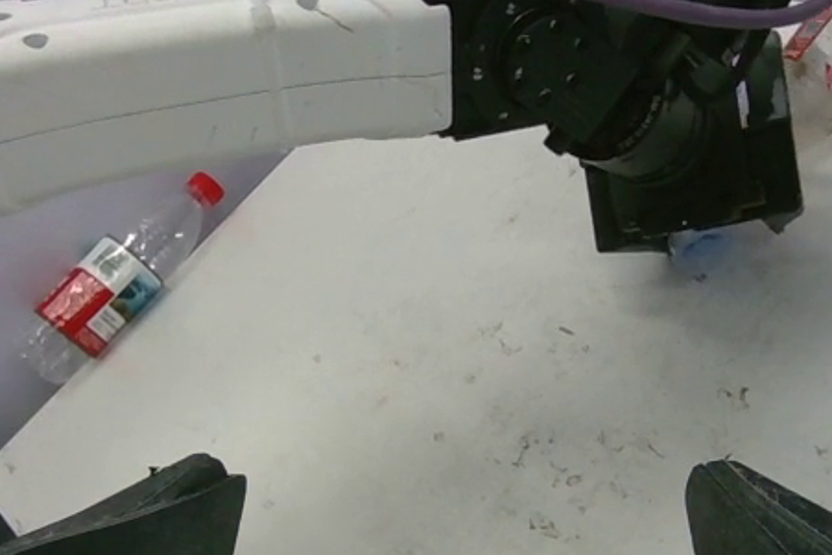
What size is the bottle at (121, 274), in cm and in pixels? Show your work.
True span ~ 22.7 cm
Endpoints: (33, 367), (213, 180)
Span in the image = sqrt((213 - 33)**2 + (367 - 180)**2) = 260 px
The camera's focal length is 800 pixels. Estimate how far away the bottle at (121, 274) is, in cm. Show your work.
Depth = focal length * true span / span in the image = 800 * 22.7 / 260 = 69.8 cm
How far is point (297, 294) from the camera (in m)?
0.656
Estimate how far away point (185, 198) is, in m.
0.744
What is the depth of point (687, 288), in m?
0.518
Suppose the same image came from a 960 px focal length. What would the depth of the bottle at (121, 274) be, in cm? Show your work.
Depth = focal length * true span / span in the image = 960 * 22.7 / 260 = 83.8 cm
